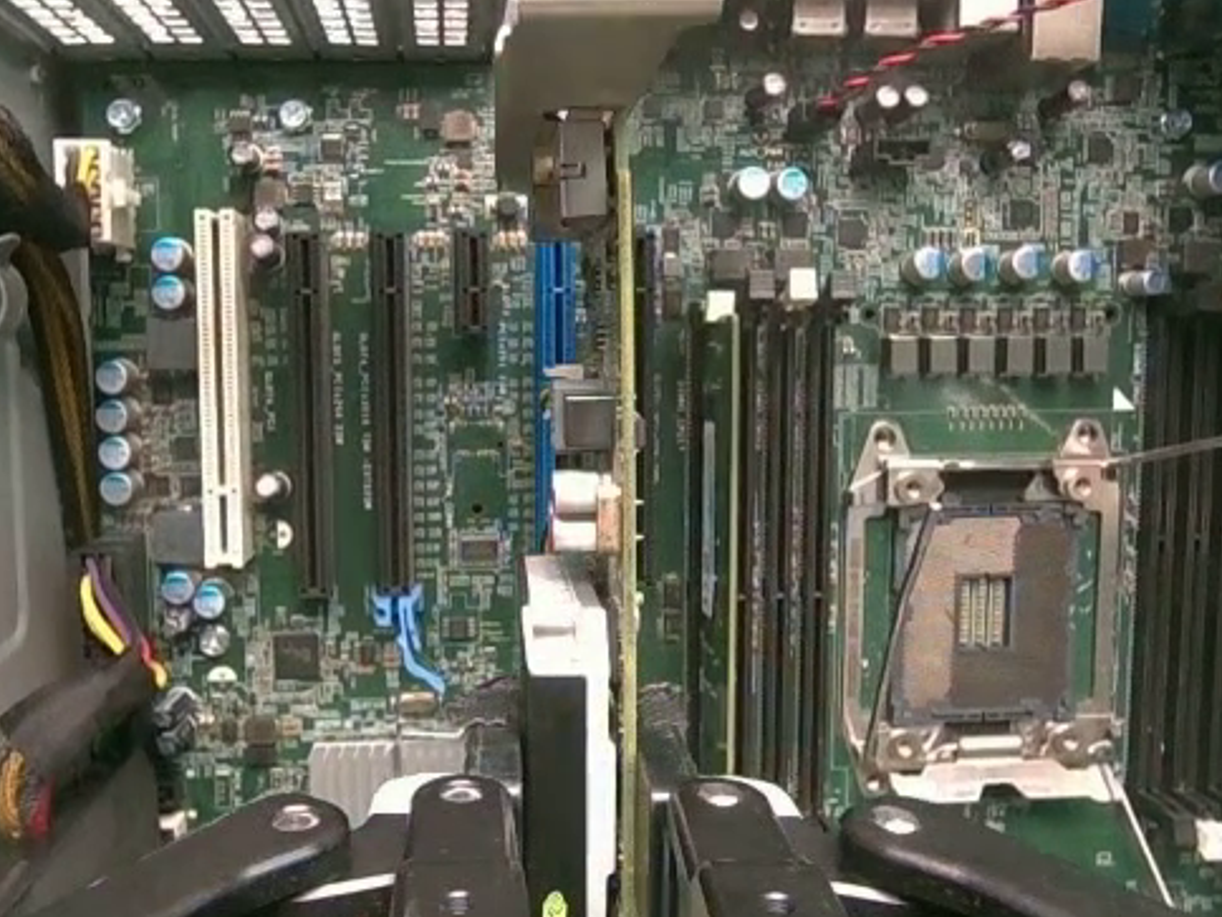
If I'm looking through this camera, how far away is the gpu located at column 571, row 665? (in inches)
Close to 4.9in.
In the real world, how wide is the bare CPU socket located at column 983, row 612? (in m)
I'd put it at 0.076m.
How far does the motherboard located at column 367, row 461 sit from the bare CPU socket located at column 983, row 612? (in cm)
Around 16.8cm, point to point.
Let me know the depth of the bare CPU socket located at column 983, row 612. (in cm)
Depth: 26.5cm.
